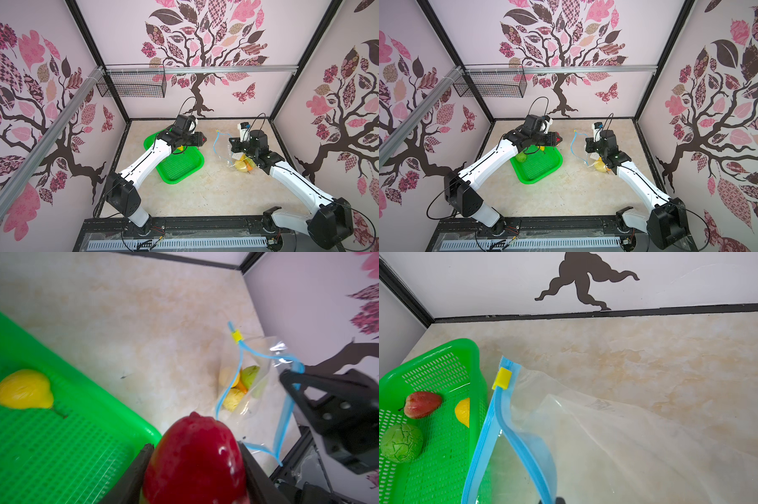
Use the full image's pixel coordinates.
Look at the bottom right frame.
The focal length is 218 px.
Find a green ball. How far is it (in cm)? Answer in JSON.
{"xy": [401, 442], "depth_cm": 40.7}
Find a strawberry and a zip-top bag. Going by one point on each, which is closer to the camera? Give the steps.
Strawberry: at (423, 404), depth ≈ 47.8 cm
Zip-top bag: at (637, 454), depth ≈ 31.3 cm
Depths: 31.3 < 47.8
Closer: zip-top bag
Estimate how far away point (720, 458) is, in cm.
27.7
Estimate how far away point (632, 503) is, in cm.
28.3
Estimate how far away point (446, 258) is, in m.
0.569
